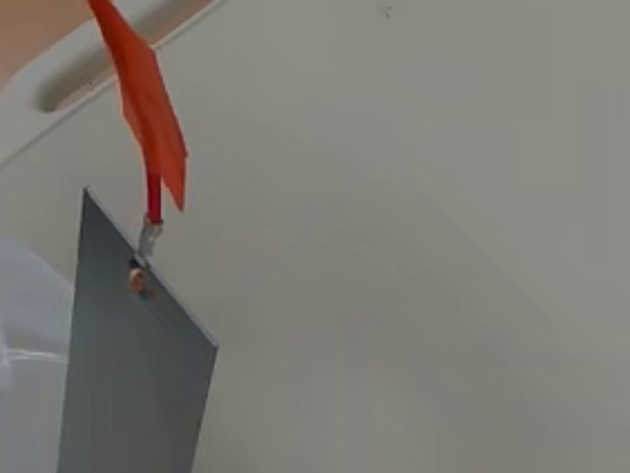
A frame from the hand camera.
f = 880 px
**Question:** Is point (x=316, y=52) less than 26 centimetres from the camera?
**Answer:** No

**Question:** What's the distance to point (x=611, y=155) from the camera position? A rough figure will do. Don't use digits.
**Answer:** Twenty-nine centimetres

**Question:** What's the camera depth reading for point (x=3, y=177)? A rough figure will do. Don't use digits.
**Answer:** Thirty-three centimetres

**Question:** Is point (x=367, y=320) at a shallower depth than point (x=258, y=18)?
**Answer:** Yes

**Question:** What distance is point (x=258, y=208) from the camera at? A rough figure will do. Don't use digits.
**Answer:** Thirty-one centimetres

